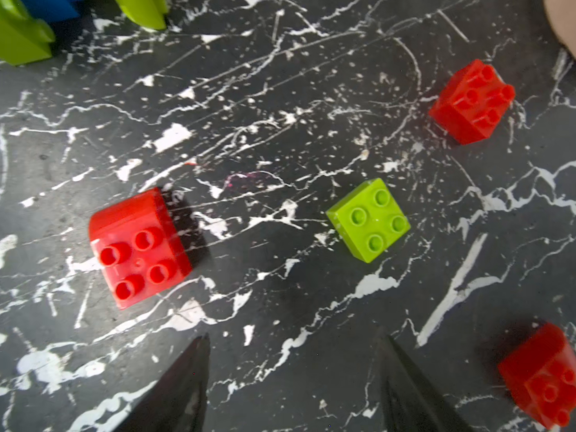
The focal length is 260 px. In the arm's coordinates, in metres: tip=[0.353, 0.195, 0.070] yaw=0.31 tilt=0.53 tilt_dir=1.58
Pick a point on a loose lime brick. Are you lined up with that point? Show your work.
Loose lime brick: at (368, 220)
Where the gripper would land: (278, 297)
Gap right in the picture ≈ 0.045 m
Gap up in the picture ≈ 0.043 m
Picture right, in the arm's axes = (cos(yaw), sin(yaw)) = (cos(0.31), sin(0.31)) = (0.952, 0.305)
Picture up, in the arm's axes = (-sin(yaw), cos(yaw)) = (-0.305, 0.952)
Move = gap right · picture right + gap up · picture up = 0.045 · (0.952, 0.305) + 0.043 · (-0.305, 0.952) = (0.030, 0.055) m
Target = tip + move = (0.353, 0.195) + (0.030, 0.055) = (0.383, 0.250) m
Distance to move = √(0.030² + 0.055²) = 0.063 m
Lined up (within 0.02 m)? 0.063 ≥ 0.02, so no
